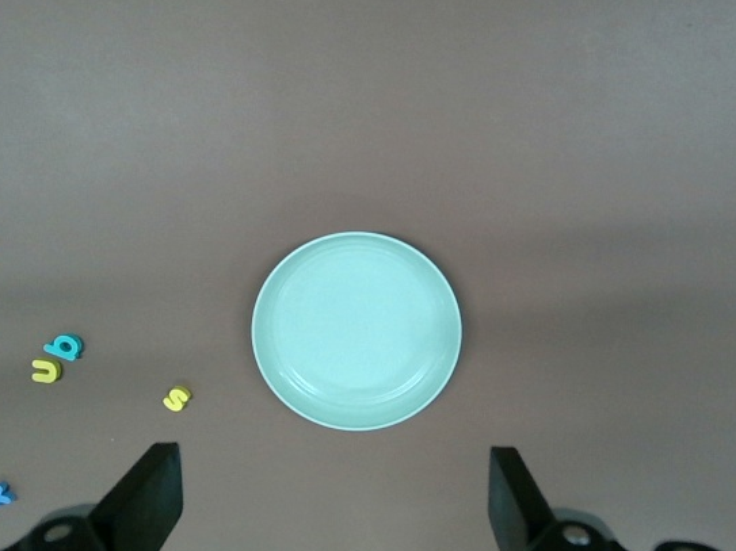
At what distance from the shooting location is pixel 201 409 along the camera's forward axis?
1.785 feet

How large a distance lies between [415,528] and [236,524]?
0.641 ft

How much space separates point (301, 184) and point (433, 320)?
18.0 centimetres

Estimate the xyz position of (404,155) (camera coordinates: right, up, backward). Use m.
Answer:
(0.034, 0.111, -0.479)

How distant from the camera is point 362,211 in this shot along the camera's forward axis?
1.614 ft

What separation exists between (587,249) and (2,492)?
25.87 inches

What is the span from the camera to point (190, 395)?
1.770 ft

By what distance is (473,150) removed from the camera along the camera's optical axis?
0.477m

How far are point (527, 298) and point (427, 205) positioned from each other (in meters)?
0.135

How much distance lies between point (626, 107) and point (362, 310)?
307 mm

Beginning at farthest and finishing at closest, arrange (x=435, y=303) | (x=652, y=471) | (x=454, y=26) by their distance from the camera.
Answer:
(x=652, y=471) → (x=435, y=303) → (x=454, y=26)

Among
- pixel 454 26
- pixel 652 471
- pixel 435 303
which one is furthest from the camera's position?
pixel 652 471

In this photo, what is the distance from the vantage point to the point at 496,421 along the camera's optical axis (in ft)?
1.772

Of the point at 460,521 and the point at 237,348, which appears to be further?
the point at 460,521

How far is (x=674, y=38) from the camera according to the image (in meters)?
0.452

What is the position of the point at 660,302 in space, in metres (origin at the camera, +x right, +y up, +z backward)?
(0.287, -0.027, -0.507)

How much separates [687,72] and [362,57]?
0.954ft

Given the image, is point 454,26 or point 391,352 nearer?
point 454,26

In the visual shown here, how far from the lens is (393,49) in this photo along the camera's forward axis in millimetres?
458

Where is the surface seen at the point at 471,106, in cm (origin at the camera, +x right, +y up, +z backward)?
(9.3, 15.3, -46.8)

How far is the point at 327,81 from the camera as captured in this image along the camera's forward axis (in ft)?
1.528

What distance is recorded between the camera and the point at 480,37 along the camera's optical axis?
0.455 metres
